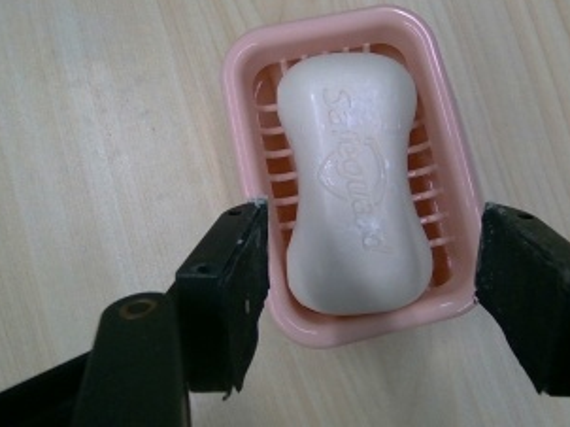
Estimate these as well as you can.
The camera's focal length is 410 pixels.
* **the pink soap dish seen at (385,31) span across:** 8.2 cm
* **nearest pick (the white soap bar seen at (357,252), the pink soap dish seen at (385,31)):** The white soap bar
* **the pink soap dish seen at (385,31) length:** 11.9 cm
